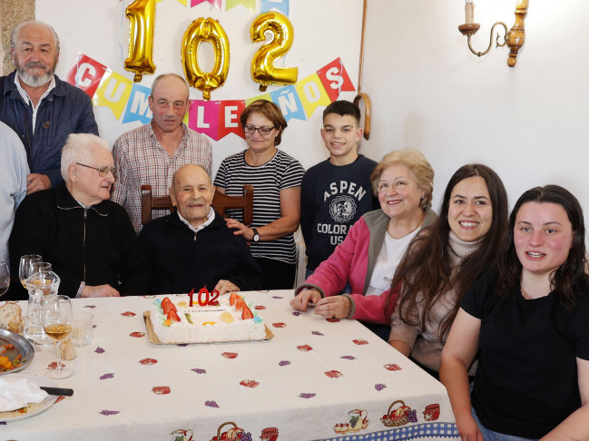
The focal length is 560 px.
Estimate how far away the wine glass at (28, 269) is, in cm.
195.9
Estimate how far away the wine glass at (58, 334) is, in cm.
147.3
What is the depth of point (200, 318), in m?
1.767
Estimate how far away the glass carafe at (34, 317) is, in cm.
176.2
